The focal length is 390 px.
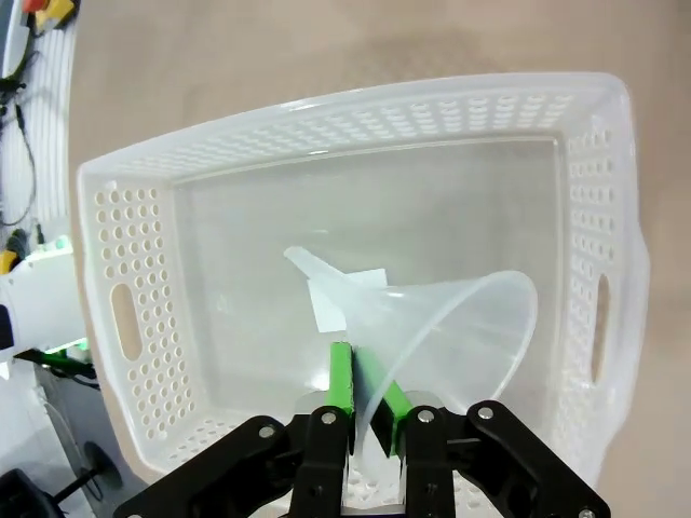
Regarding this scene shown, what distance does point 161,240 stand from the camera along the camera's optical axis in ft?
0.87

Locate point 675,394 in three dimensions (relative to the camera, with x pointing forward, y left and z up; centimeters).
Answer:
(18.5, -21.8, -8.7)

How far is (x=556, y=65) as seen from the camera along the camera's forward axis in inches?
7.02

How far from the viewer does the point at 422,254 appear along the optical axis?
223mm

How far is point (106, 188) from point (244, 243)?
0.10 m

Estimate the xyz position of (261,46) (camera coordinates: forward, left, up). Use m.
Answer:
(0.228, 0.056, 0.143)

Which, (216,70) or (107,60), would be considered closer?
(216,70)

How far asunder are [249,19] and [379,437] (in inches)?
10.21

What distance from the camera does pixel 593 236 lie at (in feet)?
0.53

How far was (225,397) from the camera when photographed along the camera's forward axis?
0.29m

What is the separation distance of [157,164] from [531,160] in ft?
0.71

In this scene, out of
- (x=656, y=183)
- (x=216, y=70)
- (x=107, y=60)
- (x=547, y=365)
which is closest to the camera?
(x=656, y=183)

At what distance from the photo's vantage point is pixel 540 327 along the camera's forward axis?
0.686 feet

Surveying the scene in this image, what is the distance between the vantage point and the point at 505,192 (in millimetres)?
202

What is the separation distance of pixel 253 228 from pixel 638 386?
27.5 cm

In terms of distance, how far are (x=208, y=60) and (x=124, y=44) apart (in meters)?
0.11

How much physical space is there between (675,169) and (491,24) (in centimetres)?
13.6

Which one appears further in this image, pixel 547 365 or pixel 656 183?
pixel 547 365

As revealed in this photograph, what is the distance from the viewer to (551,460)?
0.09m

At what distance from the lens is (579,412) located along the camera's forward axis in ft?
0.56

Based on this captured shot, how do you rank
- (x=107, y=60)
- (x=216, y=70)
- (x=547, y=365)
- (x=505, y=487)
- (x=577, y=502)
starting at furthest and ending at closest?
(x=107, y=60) > (x=216, y=70) > (x=547, y=365) > (x=505, y=487) > (x=577, y=502)

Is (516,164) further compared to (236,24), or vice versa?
(236,24)

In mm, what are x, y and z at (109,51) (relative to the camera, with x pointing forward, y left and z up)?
(271, 213, 191)
